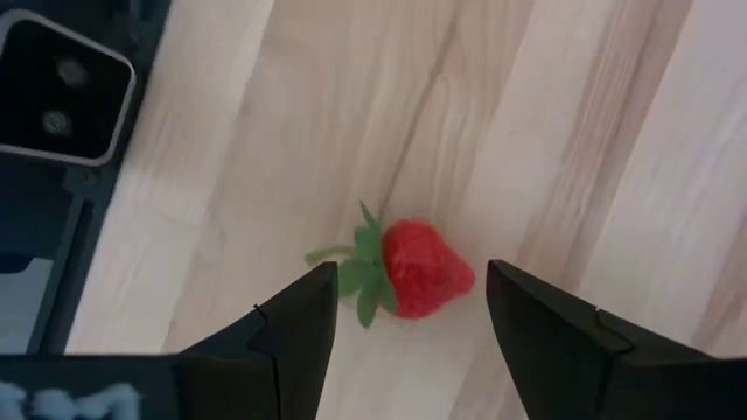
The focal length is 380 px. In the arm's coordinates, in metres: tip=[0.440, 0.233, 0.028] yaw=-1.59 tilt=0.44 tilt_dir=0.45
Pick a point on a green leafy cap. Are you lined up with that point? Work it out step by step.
Green leafy cap: at (369, 278)
Going straight down, the gripper lands at: (411, 276)
Error right in the picture ≈ -0.018 m
Error up in the picture ≈ -0.004 m
Picture right, in the arm's axes = (cos(yaw), sin(yaw)) = (cos(-1.59), sin(-1.59)) = (-0.019, -1.000)
Picture up, in the arm's axes = (-sin(yaw), cos(yaw)) = (1.000, -0.019)
Move = error right × picture right + error up × picture up = -0.018 × (-0.019, -1.000) + (-0.004) × (1.000, -0.019) = (-0.004, 0.018) m
Goal = tip + move = (0.440, 0.233) + (-0.004, 0.018) = (0.436, 0.251) m
Distance to move = √((-0.004)² + 0.018²) = 0.018 m
Lined up (within 0.02 m)? 0.018 < 0.02, so yes
